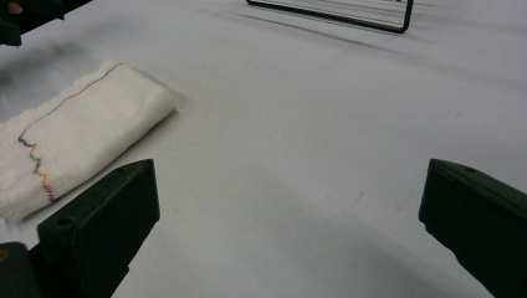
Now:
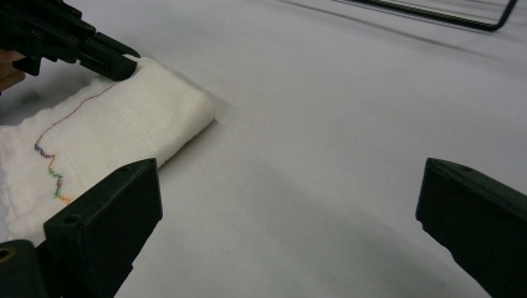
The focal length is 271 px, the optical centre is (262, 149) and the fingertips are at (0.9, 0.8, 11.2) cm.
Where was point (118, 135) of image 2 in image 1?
[91, 124]
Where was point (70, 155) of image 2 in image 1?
[49, 143]
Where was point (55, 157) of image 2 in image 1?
[36, 145]
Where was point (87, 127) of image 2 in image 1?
[65, 120]
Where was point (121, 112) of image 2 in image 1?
[95, 106]
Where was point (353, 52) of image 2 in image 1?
[291, 53]
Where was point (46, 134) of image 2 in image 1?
[29, 129]
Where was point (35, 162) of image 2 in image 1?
[18, 150]
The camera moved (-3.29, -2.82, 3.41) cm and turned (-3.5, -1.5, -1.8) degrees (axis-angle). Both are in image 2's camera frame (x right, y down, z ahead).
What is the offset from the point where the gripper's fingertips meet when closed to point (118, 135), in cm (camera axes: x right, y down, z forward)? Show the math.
Match in image 1: (91, 124)
Lens distortion: small
Without the rotation = (91, 124) rotated by (3.5, 1.5, 1.8) degrees = (101, 102)
Disparity in y = 102 - 135 = -33 px
Pixels from centre = 102 - 149 = -47 px
Depth = (focal length × move down - pixels from centre × move ahead) / disparity = (271 × (-2.82) - (-47) × 3.41) / (-33) = (-764.22 - (-160.27)) / (-33) = -603.95 / (-33) = 18.3 cm
Right of the camera = (x - centre x) × depth / focal length = (118 - 262) × 18.3 / 271 = -9.7 cm
Down from the camera = (y - centre y) × depth / focal length = (135 - 149) × 18.3 / 271 = -0.9 cm
Offset = (right, down, depth) - fingertips = (-9.7, -0.9, 18.3) - (0.9, 0.8, 11.2) = (-10.6, -1.7, 7.1) cm
Between the fingers? no
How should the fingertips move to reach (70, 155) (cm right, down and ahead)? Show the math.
Match in image 1: (49, 143)
Lens distortion: small
Without the rotation = (49, 143) rotated by (3.5, 1.5, 1.8) degrees = (60, 120)
Disparity in y = 120 - 155 = -35 px
Pixels from centre = 120 - 149 = -29 px
Depth = (focal length × move down - pixels from centre × move ahead) / disparity = (271 × (-2.82) - (-29) × 3.41) / (-35) = (-764.22 - (-98.89)) / (-35) = -665.33 / (-35) = 19.0 cm
Right of the camera = (x - centre x) × depth / focal length = (70 - 262) × 19.0 / 271 = -13.5 cm
Down from the camera = (y - centre y) × depth / focal length = (155 - 149) × 19.0 / 271 = 0.4 cm
Offset = (right, down, depth) - fingertips = (-13.5, 0.4, 19.0) - (0.9, 0.8, 11.2) = (-14.4, -0.4, 7.8) cm
Between the fingers? no
